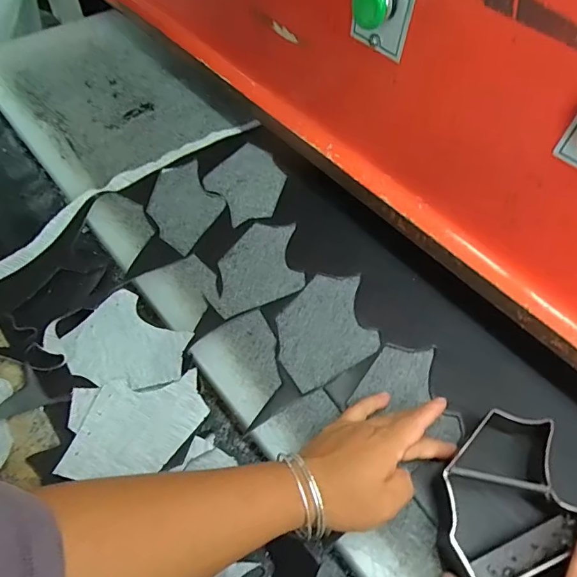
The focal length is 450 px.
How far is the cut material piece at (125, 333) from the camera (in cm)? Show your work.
Opposite edges: (59, 339), (190, 339)
Real span ≈ 13.5 cm
Apparent span = 190 − 59 = 131 px
Distance from the camera = focal length × real span / apparent span = 450 × 13.5 / 131 = 46.4 cm
